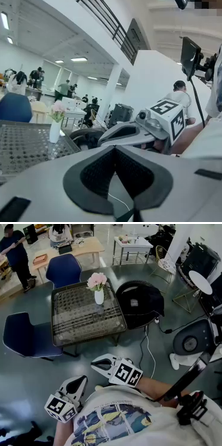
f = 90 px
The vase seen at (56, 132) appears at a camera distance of sixty-five centimetres.
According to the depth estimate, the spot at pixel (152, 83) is three hundred twenty-three centimetres from the camera.
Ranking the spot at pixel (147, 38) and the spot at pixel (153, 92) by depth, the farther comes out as the spot at pixel (147, 38).
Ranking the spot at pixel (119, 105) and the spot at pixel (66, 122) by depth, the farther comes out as the spot at pixel (119, 105).
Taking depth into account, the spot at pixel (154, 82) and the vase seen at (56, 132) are three hundred fifty-seven centimetres apart.
